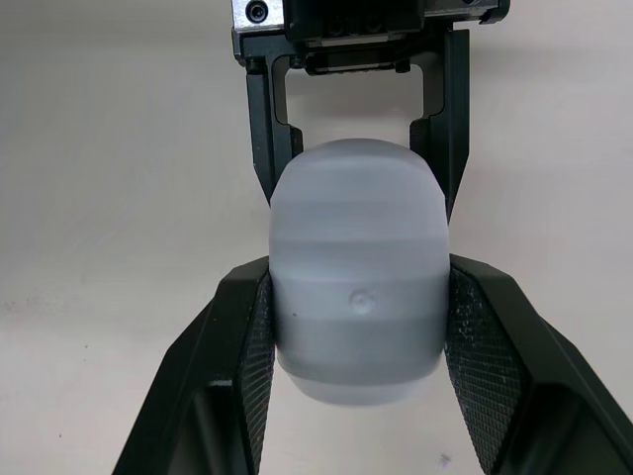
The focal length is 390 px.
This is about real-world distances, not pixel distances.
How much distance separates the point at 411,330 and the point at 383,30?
8.1cm

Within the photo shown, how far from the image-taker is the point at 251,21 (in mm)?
118

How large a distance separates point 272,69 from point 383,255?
0.082m

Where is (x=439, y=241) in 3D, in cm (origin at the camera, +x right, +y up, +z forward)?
(2.6, -0.1, 8.3)

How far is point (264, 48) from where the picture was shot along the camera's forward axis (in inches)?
4.89

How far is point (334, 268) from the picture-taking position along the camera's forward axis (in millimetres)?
79

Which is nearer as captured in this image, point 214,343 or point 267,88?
point 214,343

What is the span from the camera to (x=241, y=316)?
0.225 feet

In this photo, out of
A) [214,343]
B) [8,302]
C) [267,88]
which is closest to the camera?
[214,343]

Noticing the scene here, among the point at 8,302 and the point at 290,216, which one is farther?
the point at 8,302

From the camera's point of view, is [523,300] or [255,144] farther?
[255,144]

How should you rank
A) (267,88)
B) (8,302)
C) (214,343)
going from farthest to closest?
(8,302), (267,88), (214,343)

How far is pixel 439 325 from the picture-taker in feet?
0.276

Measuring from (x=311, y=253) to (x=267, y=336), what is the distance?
2.0cm

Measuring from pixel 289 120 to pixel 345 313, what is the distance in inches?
3.58

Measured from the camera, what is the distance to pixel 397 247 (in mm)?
79

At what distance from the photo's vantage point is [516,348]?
2.38 inches

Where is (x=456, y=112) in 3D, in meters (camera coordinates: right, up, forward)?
(0.046, 0.042, 0.127)

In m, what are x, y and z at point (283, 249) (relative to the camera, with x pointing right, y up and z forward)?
(-0.008, -0.002, 0.083)

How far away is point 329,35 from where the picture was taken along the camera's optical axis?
0.109 meters

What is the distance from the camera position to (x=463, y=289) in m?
0.079

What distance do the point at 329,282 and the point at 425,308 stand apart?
21 mm

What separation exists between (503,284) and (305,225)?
4.1 centimetres
